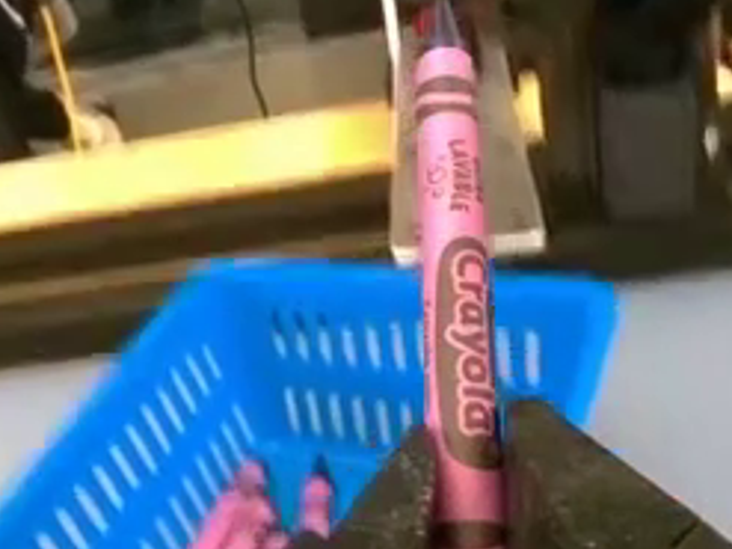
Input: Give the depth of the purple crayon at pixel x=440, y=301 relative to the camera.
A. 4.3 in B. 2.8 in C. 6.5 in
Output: A
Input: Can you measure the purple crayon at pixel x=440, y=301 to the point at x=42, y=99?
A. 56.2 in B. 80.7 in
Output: B
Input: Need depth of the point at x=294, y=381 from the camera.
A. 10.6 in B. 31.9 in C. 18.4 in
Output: A
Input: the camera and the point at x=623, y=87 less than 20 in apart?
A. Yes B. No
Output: A
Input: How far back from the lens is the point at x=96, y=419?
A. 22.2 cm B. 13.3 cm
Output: A
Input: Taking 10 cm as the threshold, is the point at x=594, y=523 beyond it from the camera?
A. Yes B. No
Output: B
